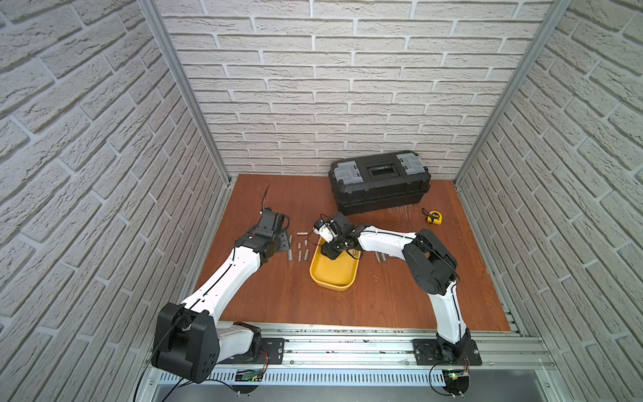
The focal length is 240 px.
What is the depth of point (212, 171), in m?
1.139
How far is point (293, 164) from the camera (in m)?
1.209
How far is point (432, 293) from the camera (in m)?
0.556
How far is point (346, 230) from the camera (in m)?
0.789
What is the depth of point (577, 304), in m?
0.663
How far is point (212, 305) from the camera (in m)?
0.436
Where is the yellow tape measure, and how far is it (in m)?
(434, 217), 1.061 m
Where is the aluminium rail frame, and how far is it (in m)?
(343, 363), 0.746 m
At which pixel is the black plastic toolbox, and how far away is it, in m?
(371, 183), 0.985 m
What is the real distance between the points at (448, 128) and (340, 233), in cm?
69.3
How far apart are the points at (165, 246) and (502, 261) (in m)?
1.241
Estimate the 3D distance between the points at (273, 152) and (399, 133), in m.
0.580
